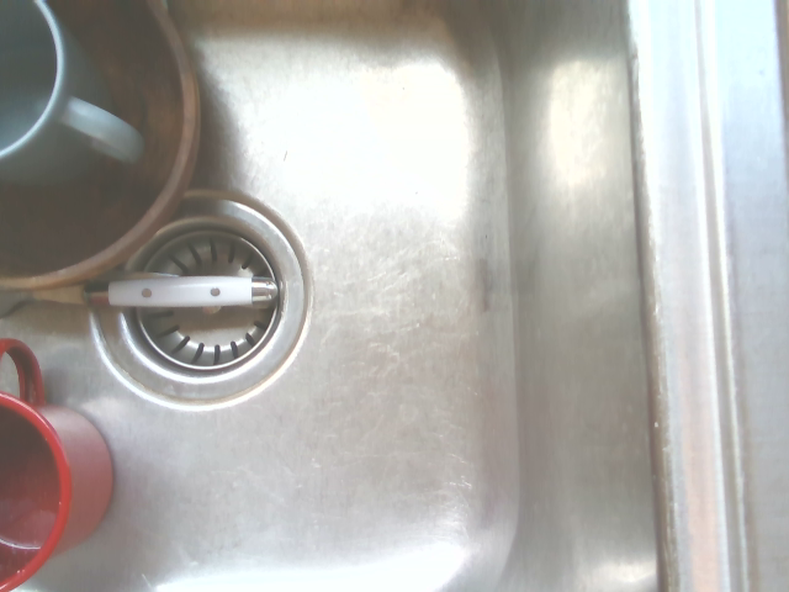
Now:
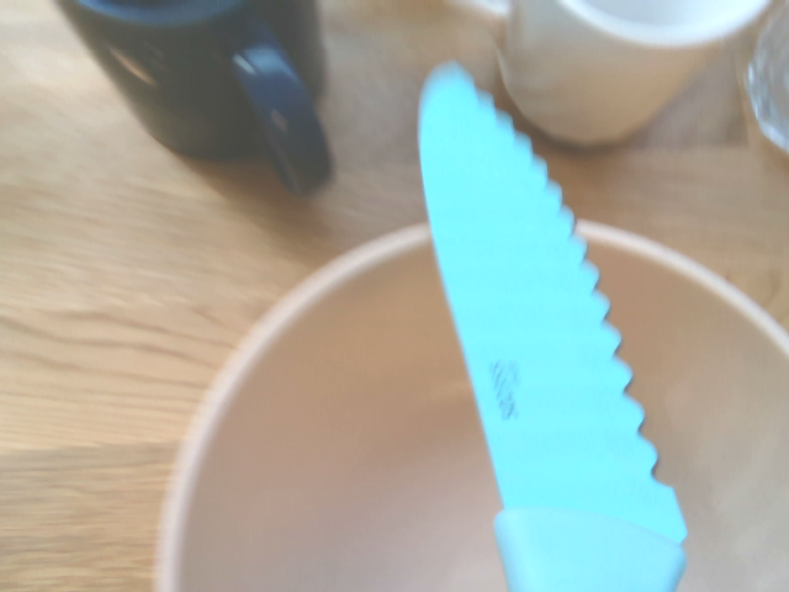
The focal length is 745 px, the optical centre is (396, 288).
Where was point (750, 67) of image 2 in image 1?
out of view
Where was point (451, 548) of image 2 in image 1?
out of view
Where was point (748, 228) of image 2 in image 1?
out of view
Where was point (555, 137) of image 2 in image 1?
out of view
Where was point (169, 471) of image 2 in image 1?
out of view
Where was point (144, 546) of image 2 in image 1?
out of view
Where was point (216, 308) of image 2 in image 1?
out of view
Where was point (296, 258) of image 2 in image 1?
out of view
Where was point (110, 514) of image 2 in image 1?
out of view
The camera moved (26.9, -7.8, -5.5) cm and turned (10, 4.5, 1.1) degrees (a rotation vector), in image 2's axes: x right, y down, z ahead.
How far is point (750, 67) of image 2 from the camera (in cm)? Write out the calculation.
Match in image 1: out of view, so can't triangulate
Depth ≈ 35.9 cm
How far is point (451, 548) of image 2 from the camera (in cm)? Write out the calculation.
Match in image 1: out of view, so can't triangulate
Depth ≈ 29.0 cm
